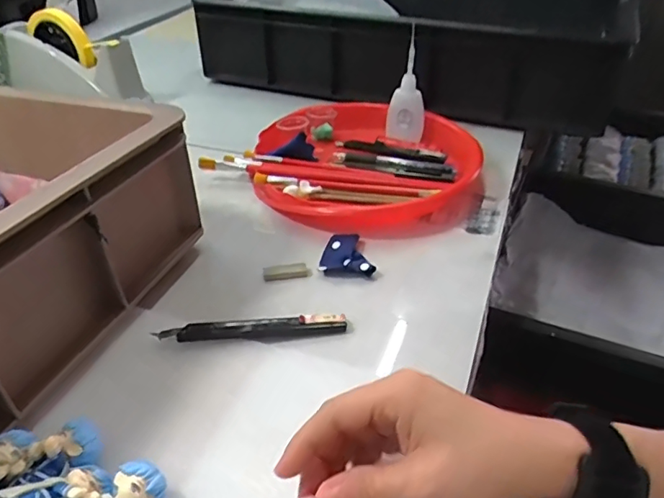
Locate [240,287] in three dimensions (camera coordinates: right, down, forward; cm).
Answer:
(-7.6, 3.2, 44.7)

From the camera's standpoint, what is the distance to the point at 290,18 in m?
0.73

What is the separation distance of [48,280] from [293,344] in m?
0.16

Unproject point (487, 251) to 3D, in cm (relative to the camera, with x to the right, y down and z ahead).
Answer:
(13.9, 0.2, 48.3)

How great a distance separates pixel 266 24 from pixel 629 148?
76.7 cm

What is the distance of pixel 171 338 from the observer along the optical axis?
15.12 inches

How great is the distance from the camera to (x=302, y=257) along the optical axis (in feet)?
1.54

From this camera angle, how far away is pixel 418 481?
9.70 inches

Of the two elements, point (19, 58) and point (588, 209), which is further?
point (588, 209)

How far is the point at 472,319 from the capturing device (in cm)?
42.1

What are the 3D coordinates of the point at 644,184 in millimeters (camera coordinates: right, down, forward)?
(580, -120, 1009)

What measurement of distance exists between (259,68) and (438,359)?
0.57 metres

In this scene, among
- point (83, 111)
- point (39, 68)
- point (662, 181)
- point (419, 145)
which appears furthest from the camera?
point (662, 181)

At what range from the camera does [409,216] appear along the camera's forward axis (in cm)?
51.8

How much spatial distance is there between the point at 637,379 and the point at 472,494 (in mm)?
421

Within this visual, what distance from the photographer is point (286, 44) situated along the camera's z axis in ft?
2.48

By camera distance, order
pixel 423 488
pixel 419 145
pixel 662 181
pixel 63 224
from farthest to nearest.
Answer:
pixel 662 181, pixel 419 145, pixel 63 224, pixel 423 488

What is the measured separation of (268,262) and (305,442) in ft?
0.72

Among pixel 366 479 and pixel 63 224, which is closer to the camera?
pixel 366 479

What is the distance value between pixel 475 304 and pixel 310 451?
0.708 ft

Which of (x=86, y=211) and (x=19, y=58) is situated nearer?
(x=86, y=211)

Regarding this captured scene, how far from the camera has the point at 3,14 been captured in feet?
3.28

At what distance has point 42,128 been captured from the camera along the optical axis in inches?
18.32
